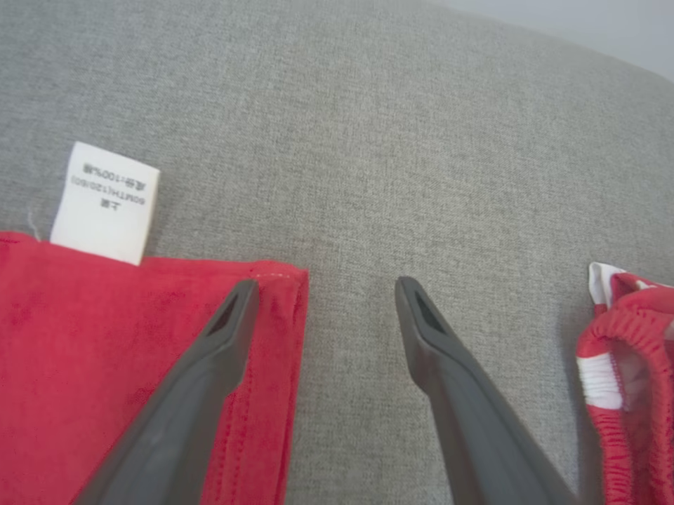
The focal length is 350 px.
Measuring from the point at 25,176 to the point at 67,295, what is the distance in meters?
0.05

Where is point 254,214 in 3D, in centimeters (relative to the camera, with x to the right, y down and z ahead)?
(-3.1, -1.4, 13.0)

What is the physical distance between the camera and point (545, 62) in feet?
0.68

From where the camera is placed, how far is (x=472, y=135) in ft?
0.55

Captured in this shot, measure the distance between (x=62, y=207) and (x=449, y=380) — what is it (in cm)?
11.7

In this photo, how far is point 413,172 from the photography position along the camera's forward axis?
0.15 meters

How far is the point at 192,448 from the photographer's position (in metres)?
0.06

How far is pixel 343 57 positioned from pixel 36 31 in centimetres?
13.0

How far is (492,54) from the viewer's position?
7.78 inches

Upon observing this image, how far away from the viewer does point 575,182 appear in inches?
6.77

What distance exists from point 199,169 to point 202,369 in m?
0.09

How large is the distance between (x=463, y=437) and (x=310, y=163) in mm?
114

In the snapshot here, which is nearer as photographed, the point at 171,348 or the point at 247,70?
the point at 171,348

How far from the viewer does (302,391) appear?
0.11 meters

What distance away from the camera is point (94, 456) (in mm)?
94

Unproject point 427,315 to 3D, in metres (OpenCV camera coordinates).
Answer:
(0.025, 0.017, 0.092)

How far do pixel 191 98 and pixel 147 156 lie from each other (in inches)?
1.26

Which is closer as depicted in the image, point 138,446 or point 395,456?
point 138,446

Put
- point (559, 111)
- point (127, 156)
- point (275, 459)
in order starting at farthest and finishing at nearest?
point (559, 111), point (127, 156), point (275, 459)

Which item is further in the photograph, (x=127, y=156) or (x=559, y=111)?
(x=559, y=111)

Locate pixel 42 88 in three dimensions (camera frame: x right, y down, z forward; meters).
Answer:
(-0.113, -0.063, 0.132)

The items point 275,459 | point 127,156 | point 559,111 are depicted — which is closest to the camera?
point 275,459

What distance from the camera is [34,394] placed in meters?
0.10
